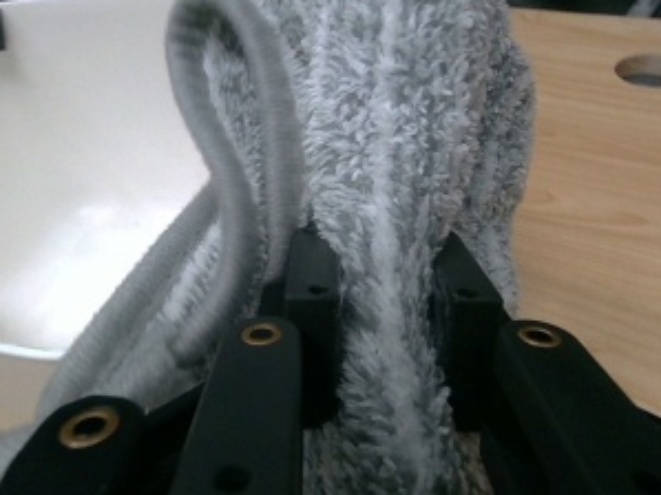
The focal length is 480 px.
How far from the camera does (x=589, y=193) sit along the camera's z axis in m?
0.292

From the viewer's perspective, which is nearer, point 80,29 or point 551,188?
point 80,29

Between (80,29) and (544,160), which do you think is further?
(544,160)

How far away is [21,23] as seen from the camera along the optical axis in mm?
259

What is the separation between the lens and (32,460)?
0.053 metres

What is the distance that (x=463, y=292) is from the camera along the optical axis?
0.080m

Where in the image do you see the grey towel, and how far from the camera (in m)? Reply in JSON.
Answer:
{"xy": [410, 142], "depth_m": 0.094}

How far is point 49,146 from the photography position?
0.315 metres

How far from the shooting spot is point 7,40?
0.876ft

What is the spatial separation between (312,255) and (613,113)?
1.094 ft

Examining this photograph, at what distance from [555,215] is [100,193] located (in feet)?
1.002

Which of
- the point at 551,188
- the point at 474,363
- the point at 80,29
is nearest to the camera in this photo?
the point at 474,363

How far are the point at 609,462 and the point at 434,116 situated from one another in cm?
6.7

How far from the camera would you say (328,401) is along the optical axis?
3.24 inches

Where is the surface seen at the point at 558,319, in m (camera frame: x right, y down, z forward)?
(0.113, 0.035, 0.239)

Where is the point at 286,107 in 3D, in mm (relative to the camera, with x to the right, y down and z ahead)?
(-10, -32, 110)

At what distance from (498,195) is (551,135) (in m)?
0.247

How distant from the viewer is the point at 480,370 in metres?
0.080
